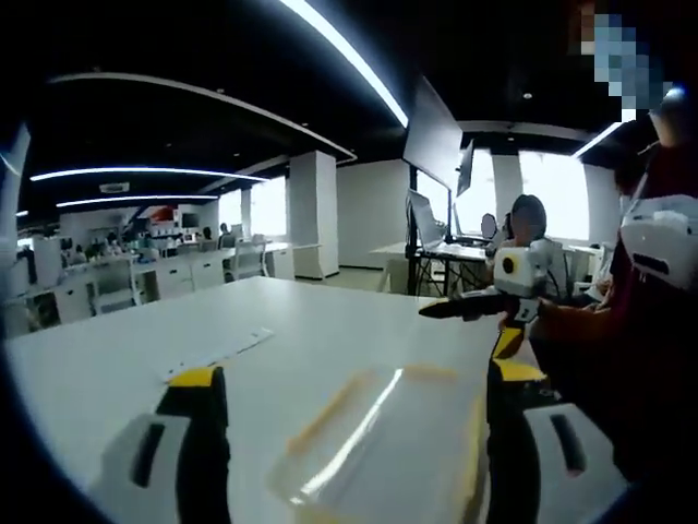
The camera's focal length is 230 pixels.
Prompt: Estimate the camera's range to pixel 322,150. (Unit: m) Tell me briefly.
Response: From the lens, pixel 322,150 is about 4.43 m away.

Prompt: What's the range from the camera to pixel 387,304? (Unit: m) Tell me briefly.
Response: The z-distance from the camera to pixel 387,304 is 0.73 m.

Prompt: How far does the camera sit from pixel 498,266? (Unit: m) Tell me briefly.
Response: In this image, the depth of pixel 498,266 is roughly 0.29 m.

Prompt: How far does the camera sit from pixel 336,269? (Unit: m) Tell me briefly.
Response: In this image, the depth of pixel 336,269 is roughly 4.94 m.

Prompt: What depth would a depth sensor at the camera report for pixel 413,438? (Unit: m) Tell me briefly.
Response: The distance between the lens and pixel 413,438 is 0.21 m.

Prompt: quick check: pixel 528,189 or pixel 365,167 closer to cam? Tell me briefly.
Response: For pixel 528,189 versus pixel 365,167, closer to the camera is pixel 528,189.

Prompt: Find the distance between pixel 322,150 and pixel 498,266. (Unit: m) Tell me briefly.
Response: distance from pixel 322,150 to pixel 498,266 is roughly 4.85 m

